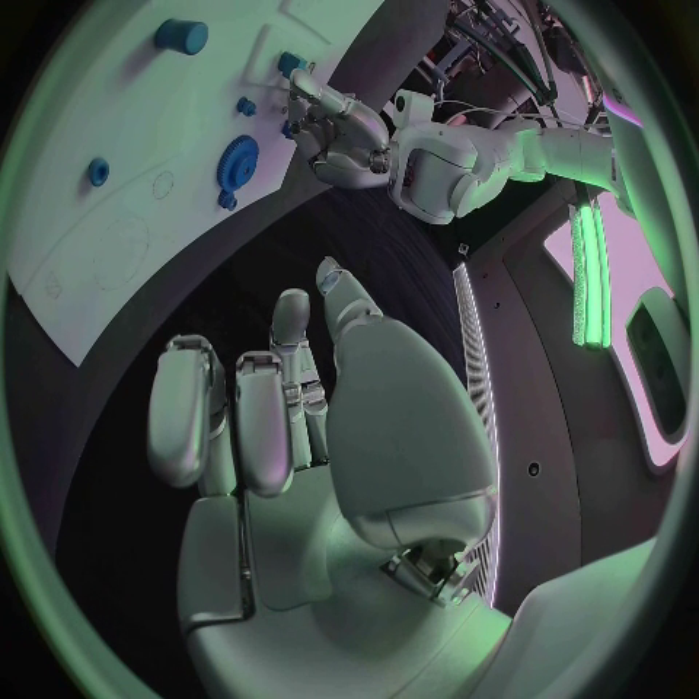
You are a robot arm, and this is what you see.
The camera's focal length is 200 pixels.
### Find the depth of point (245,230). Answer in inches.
13.2 inches.

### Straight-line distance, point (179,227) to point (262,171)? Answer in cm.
15.1 centimetres.

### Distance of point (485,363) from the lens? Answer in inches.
59.9 inches.

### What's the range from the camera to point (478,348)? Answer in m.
1.658 metres.

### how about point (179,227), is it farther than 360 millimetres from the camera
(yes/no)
No.

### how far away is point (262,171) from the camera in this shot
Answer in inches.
9.5 inches.

